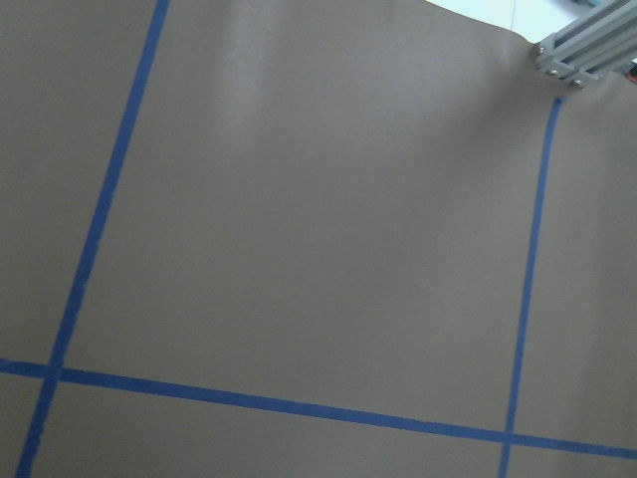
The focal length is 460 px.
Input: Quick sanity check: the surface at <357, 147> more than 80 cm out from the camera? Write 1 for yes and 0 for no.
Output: 0
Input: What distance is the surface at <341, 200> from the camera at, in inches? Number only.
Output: 17.2
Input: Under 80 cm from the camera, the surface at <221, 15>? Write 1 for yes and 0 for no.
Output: 1
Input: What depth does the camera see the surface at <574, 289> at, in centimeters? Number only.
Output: 52.5
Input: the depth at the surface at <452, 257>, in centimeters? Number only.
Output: 47.2
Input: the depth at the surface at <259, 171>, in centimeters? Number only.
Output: 41.1
